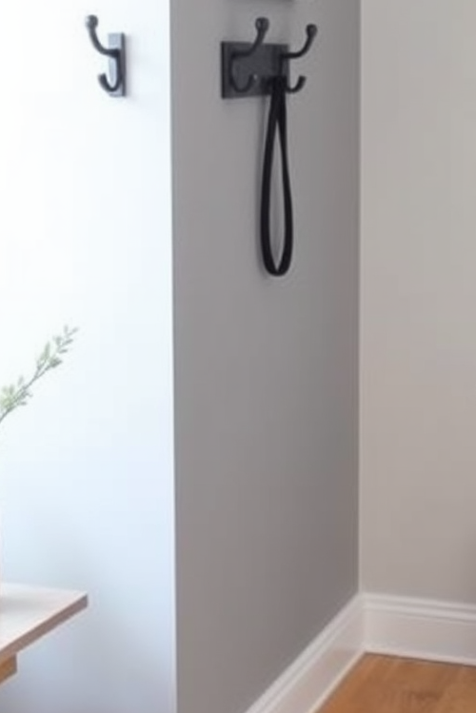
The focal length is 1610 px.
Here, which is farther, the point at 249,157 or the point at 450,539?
the point at 450,539

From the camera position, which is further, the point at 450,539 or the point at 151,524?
the point at 450,539

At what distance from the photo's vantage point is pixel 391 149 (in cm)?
344

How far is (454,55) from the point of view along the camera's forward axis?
11.0ft

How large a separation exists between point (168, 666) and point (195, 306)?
22.8 inches

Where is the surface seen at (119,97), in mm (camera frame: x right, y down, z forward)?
(-182, -397, 2467)

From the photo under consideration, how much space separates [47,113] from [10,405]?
463mm

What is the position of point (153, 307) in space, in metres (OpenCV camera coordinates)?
(-0.13, -0.08, 2.49)

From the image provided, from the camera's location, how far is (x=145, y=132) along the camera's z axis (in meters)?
2.46

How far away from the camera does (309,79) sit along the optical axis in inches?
123

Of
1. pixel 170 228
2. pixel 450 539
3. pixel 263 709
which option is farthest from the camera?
pixel 450 539

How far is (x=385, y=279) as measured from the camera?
3478 millimetres

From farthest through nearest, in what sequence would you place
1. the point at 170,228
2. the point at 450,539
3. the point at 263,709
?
the point at 450,539 > the point at 263,709 > the point at 170,228

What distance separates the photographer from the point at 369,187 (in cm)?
346

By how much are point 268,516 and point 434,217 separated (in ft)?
2.68

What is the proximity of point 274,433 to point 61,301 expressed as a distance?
0.61 metres

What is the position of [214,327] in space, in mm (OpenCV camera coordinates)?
(-39, -47, 2672)

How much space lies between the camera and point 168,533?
2.55m

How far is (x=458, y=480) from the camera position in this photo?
3.49m

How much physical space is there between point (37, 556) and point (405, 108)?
1340mm

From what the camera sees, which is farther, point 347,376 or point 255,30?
point 347,376

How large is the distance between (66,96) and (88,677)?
3.07 ft

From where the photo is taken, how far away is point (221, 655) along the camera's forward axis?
9.07ft
